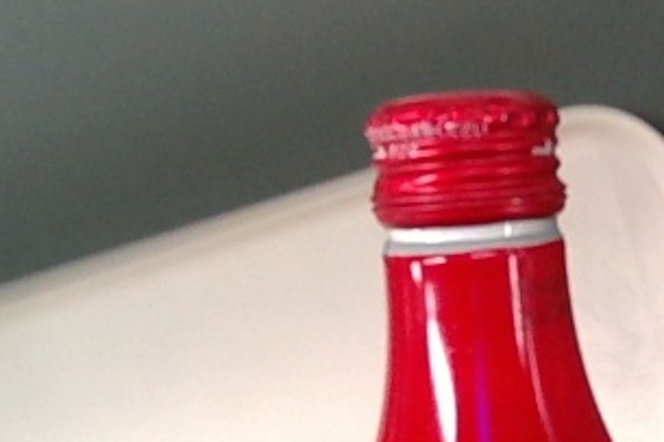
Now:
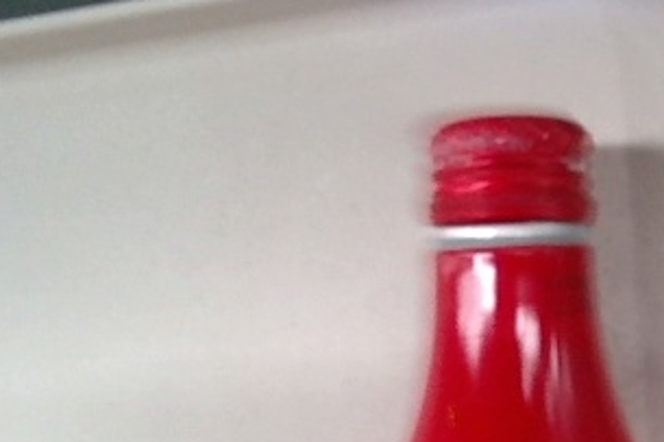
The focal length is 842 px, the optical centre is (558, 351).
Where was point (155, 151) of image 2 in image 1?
[321, 270]
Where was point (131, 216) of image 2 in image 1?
[311, 313]
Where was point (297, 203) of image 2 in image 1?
hidden
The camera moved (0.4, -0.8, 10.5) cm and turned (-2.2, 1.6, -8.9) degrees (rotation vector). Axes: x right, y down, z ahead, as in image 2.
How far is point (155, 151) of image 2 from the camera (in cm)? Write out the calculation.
In image 1: (321, 270)
Lens distortion: small
With the camera's turn undone = (321, 270) rotated by (2.2, -1.6, 8.9) degrees = (312, 198)
Parallax in x = 312 - 155 = 157 px
Pixels from centre = 312 - 558 = -246 px
Depth = (focal length × move right - pixels from centre × move ahead) / parallax = (842 × 0.4 - (-246) × 10.5) / 157 = (336.8 - (-2583)) / 157 = 2919.8 / 157 = 18.6 cm
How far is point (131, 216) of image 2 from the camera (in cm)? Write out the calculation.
In image 1: (311, 313)
Lens distortion: small
With the camera's turn undone = (311, 313) rotated by (2.2, -1.6, 8.9) degrees = (296, 240)
Parallax in x = 296 - 131 = 165 px
Pixels from centre = 296 - 558 = -262 px
Depth = (focal length × move right - pixels from centre × move ahead) / parallax = (842 × 0.4 - (-262) × 10.5) / 165 = (336.8 - (-2751)) / 165 = 3087.8 / 165 = 18.7 cm
